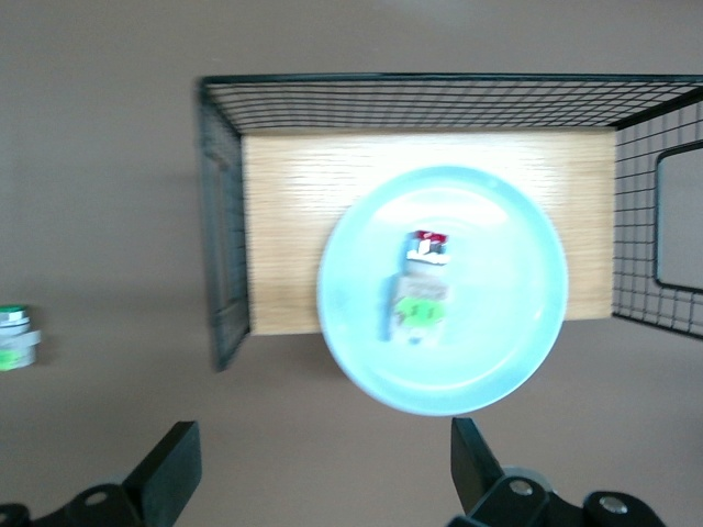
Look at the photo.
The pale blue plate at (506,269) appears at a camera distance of 32.8 cm.
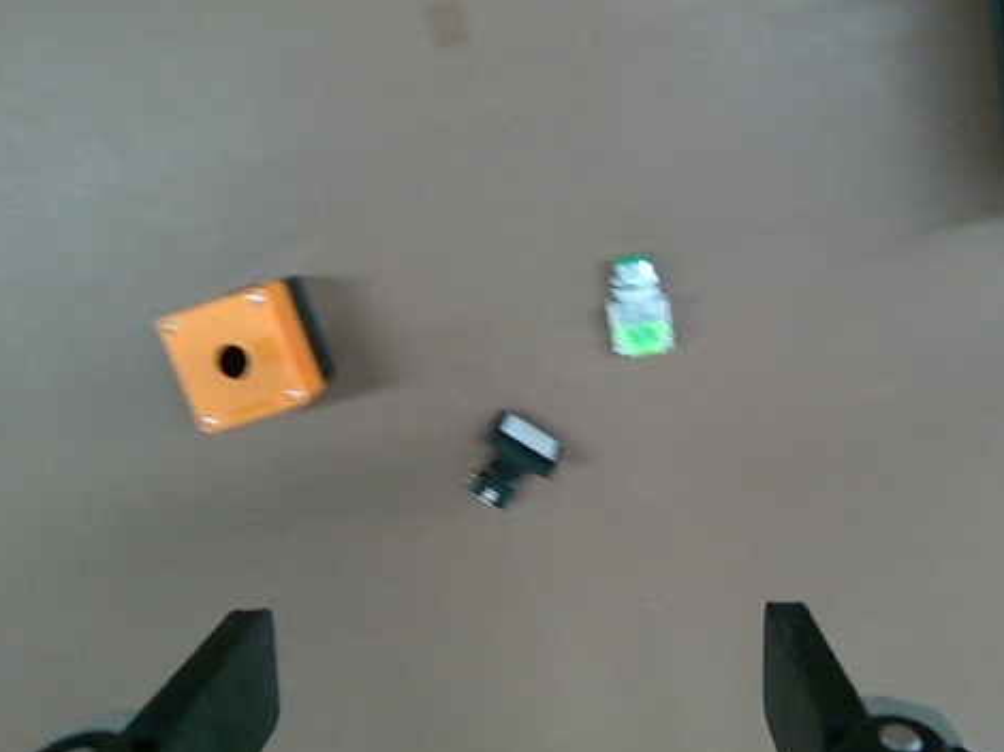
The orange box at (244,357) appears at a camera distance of 51.1 cm.
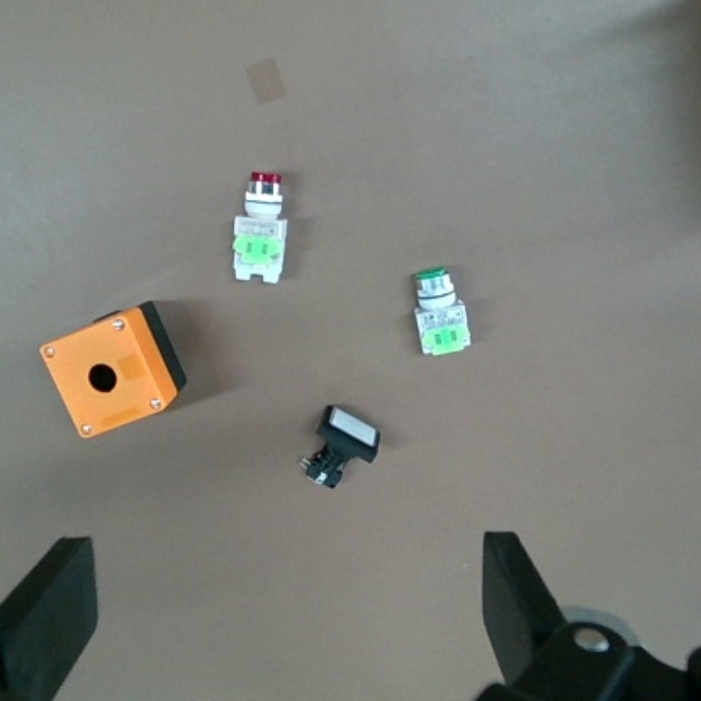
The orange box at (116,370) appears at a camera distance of 47.5 cm.
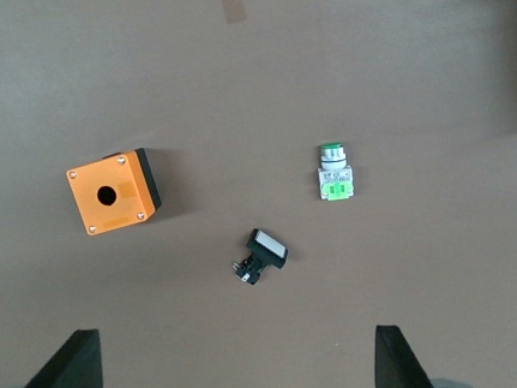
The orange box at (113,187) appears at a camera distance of 50.1 cm.
